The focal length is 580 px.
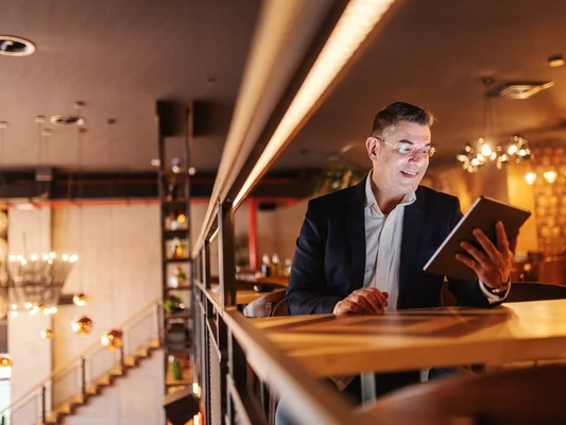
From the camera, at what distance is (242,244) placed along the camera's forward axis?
12.8m

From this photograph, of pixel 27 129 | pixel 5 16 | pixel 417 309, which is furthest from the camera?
pixel 27 129

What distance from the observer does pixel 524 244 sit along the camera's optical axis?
1034cm

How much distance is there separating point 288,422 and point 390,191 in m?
0.78

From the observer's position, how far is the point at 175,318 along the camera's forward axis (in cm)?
710

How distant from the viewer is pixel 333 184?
28.2ft

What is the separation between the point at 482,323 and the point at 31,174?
11.3m

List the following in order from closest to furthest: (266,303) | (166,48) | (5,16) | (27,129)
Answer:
(266,303) → (5,16) → (166,48) → (27,129)

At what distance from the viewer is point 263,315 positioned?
7.83 feet

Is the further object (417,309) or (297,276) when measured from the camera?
(297,276)

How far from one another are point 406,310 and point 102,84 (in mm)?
5436

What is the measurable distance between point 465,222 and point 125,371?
11004 millimetres

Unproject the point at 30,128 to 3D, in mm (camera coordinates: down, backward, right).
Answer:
(-1138, -7912, -3406)

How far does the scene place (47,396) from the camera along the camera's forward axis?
11572 millimetres

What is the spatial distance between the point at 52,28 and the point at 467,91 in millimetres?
4347

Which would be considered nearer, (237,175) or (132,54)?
(237,175)

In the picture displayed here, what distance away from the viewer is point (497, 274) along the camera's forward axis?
1.40 meters

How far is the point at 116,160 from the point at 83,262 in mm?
3095

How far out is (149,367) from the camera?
11493mm

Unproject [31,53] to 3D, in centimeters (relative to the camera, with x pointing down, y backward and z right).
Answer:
(-139, -516, -221)

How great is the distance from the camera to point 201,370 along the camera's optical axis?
3639 mm

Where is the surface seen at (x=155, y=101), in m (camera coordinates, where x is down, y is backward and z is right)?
(-1.30, -6.86, -1.49)
